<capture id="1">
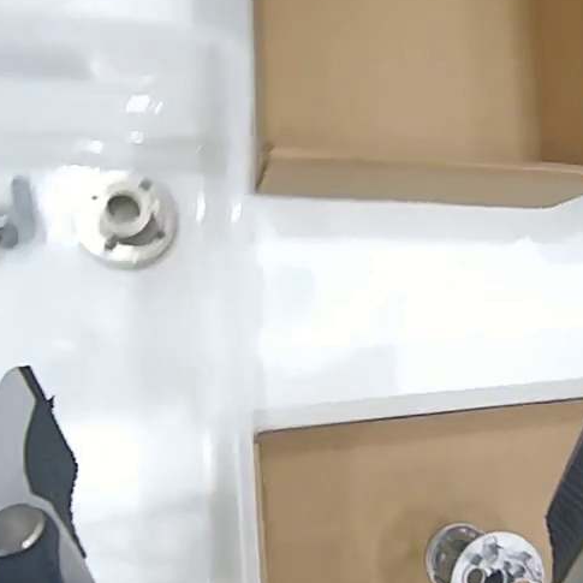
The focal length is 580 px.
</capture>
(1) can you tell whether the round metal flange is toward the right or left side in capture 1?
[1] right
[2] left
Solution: 2
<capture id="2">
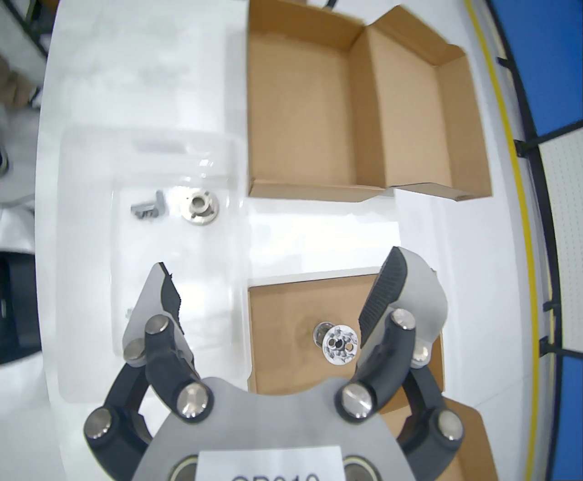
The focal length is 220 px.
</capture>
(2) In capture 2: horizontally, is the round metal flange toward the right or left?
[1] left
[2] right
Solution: 1
